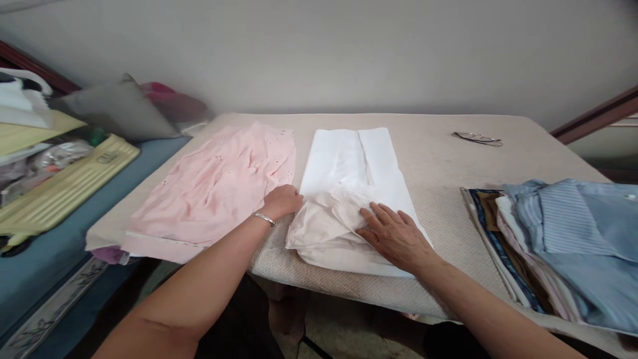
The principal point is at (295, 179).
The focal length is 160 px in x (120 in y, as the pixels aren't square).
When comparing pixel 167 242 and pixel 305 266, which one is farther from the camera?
pixel 167 242

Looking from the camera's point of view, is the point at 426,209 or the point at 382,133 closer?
the point at 426,209

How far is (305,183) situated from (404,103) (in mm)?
640

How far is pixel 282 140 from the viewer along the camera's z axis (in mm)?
585

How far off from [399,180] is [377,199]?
3.66 inches

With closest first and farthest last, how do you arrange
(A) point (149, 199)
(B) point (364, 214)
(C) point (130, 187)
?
(B) point (364, 214) < (A) point (149, 199) < (C) point (130, 187)

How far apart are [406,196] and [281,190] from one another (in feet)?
1.027

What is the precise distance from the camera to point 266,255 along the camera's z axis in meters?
0.346

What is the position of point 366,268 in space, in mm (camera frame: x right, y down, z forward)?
(138, 230, 308)

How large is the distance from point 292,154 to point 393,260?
0.454 m

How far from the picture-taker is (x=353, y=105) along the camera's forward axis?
700 millimetres

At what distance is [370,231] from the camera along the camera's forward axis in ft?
1.094

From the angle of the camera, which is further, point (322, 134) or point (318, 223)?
point (322, 134)

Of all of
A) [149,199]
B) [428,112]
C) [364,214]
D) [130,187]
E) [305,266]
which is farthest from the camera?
[428,112]

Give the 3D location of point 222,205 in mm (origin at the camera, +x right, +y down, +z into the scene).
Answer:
(-198, 90, 423)

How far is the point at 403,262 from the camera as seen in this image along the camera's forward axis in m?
0.274

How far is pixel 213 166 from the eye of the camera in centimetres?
49.7

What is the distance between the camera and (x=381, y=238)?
0.305 metres

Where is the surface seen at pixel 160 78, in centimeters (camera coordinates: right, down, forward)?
(-66.1, -65.9, 76.8)

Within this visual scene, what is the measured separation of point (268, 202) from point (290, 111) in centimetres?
66.1

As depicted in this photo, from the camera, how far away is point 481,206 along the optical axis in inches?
13.77

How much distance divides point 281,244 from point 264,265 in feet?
0.199

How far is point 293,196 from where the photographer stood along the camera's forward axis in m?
0.353
